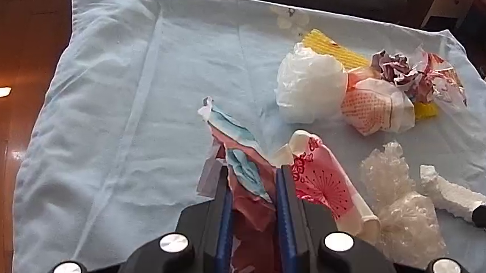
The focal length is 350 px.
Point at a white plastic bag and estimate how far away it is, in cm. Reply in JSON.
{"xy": [311, 82], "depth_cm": 27.2}
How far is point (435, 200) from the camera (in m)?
0.250
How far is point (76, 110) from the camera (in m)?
0.231
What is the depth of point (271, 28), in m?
0.396
